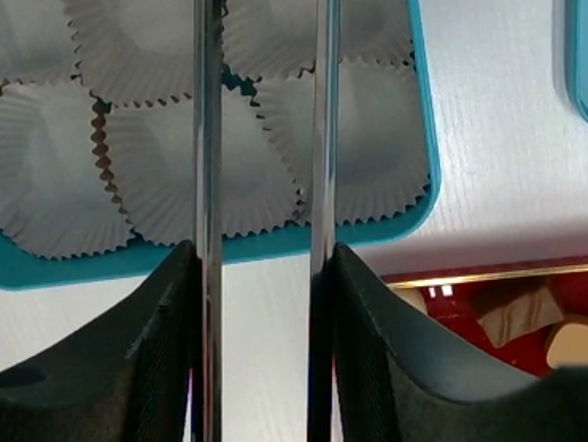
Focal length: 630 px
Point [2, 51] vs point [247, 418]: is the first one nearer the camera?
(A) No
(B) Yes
B
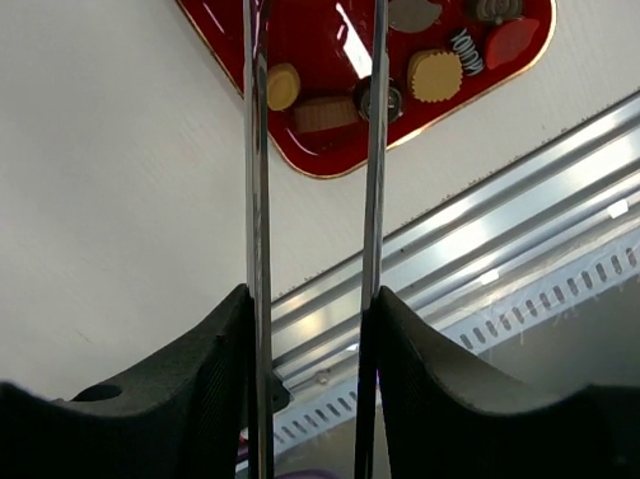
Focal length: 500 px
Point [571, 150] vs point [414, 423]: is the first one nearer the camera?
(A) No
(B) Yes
A
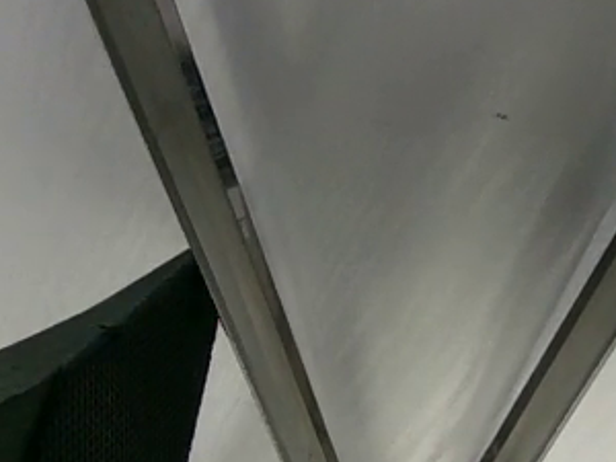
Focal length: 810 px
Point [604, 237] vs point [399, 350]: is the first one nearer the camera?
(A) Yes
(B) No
A
